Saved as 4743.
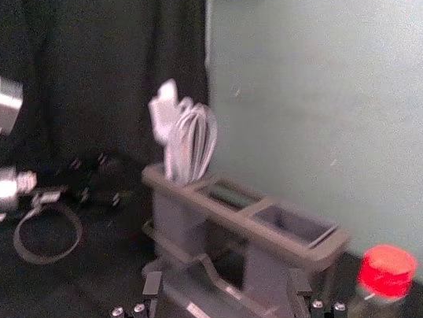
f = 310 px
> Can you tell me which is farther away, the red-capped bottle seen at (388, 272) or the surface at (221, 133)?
surface at (221, 133)
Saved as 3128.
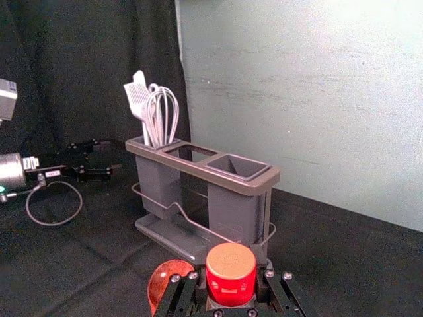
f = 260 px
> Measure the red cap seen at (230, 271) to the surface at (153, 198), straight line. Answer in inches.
11.7
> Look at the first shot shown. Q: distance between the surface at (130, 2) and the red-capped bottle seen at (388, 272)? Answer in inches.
33.7
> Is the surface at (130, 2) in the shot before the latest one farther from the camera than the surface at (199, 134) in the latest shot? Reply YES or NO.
NO.
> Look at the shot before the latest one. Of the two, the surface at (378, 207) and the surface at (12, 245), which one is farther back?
surface at (378, 207)
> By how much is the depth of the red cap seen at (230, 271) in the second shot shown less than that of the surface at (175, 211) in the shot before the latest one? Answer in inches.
9.3
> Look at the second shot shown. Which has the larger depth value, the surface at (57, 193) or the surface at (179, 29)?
surface at (179, 29)
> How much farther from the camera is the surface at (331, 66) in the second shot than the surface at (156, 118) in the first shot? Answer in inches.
13.6
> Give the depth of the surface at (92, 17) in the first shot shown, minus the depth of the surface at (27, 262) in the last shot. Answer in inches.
15.7
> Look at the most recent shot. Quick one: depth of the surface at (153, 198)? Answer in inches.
16.0
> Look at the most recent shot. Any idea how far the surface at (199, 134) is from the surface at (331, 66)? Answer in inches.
21.7
